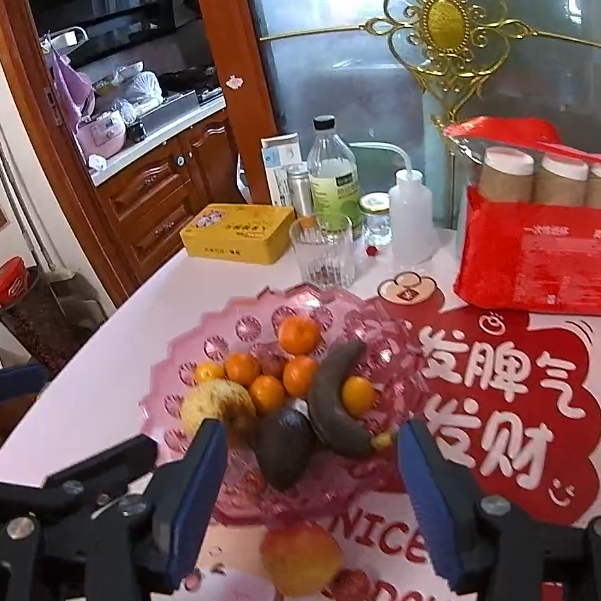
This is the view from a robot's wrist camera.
The dark overripe banana or the round red-and-yellow apple: which one is nearer the camera?
1: the dark overripe banana
2: the round red-and-yellow apple
2: the round red-and-yellow apple
I'd like to know which is nearer the camera: the lychee or the dark avocado.
1: the dark avocado
2: the lychee
2: the lychee
How wide do my fingers need to spread to hold the dark avocado?
1: 233 mm
2: 28 mm
3: 57 mm
4: 115 mm
3: 57 mm
